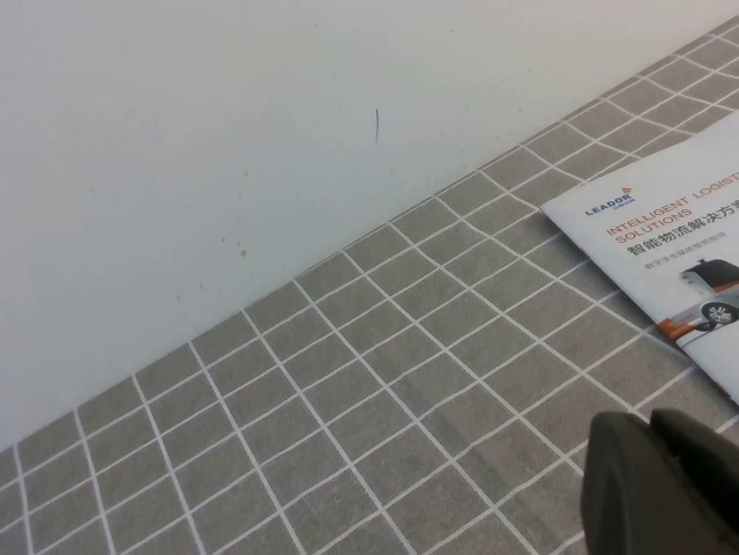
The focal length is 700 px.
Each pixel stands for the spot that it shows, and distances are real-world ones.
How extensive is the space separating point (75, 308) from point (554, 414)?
0.343 meters

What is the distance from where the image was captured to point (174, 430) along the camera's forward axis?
49.3 centimetres

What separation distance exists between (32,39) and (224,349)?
0.251 m

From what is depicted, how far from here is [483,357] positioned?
0.458 m

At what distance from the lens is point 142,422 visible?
1.671 ft

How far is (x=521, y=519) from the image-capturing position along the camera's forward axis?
1.188ft

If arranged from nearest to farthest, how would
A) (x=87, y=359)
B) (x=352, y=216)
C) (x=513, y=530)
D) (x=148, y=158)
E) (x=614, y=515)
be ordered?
(x=614, y=515)
(x=513, y=530)
(x=148, y=158)
(x=87, y=359)
(x=352, y=216)

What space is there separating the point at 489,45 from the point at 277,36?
7.58 inches

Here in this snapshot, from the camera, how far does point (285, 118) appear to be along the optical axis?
0.523 meters

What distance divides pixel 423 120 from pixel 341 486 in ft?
1.046

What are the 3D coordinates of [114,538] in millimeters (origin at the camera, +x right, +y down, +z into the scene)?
(-154, 155, 434)

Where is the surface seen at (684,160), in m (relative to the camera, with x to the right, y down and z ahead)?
(0.247, -0.098, 0.545)

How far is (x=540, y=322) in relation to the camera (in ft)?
1.535

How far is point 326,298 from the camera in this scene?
55.8 centimetres

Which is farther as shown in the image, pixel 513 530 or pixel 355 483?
pixel 355 483

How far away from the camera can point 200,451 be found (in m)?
0.470

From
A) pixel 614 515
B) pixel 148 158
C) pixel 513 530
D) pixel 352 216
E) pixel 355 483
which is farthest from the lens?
pixel 352 216

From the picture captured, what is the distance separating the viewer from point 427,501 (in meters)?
0.387

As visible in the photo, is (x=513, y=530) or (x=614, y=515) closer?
(x=614, y=515)

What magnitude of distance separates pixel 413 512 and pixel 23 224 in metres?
0.311

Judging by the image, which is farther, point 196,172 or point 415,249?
point 415,249

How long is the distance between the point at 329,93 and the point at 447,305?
0.607ft

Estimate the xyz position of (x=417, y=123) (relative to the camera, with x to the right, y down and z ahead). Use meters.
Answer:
(0.044, -0.138, 0.588)
